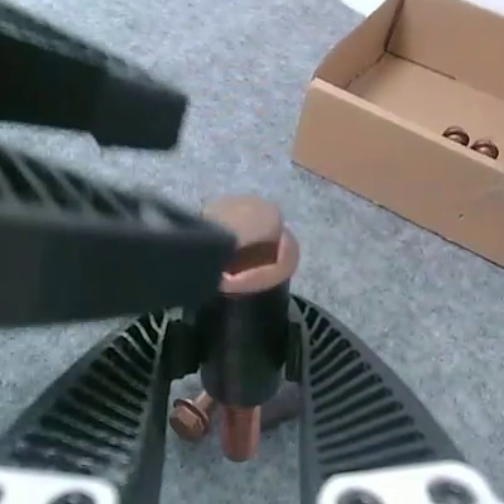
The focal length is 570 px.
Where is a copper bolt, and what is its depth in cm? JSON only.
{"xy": [190, 421], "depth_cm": 25.3}
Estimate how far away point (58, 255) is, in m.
0.07
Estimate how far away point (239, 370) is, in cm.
12.1
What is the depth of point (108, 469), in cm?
7.9
